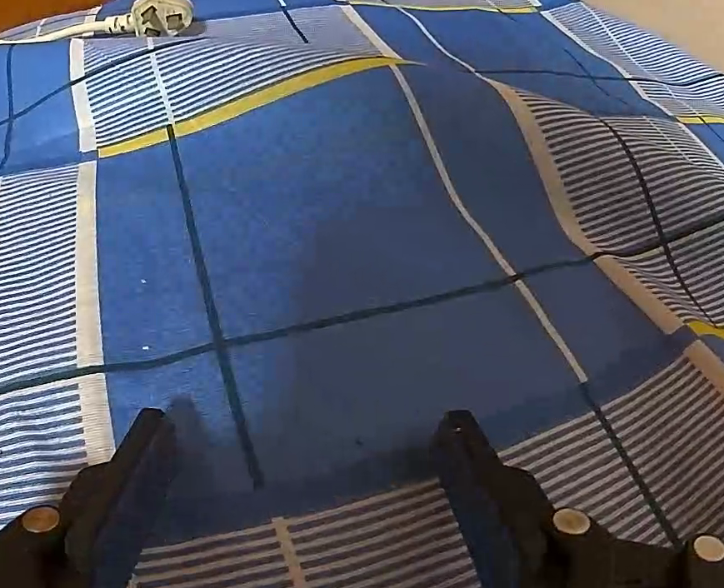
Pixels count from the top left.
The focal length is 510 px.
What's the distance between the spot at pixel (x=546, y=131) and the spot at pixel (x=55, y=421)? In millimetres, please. 198 mm
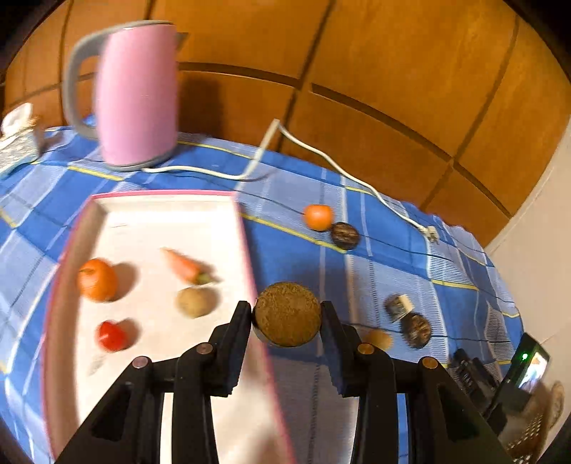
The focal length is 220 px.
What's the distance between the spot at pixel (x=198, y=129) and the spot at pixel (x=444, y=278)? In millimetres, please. 585 mm
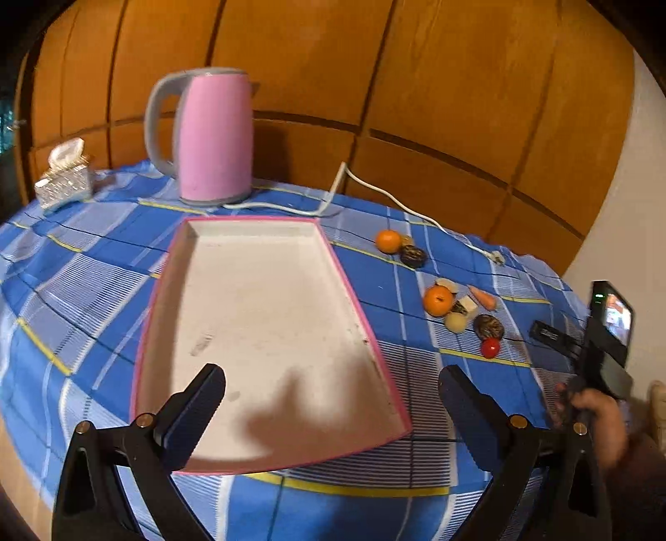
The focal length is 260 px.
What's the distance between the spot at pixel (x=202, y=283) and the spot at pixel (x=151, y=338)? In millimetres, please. 98 mm
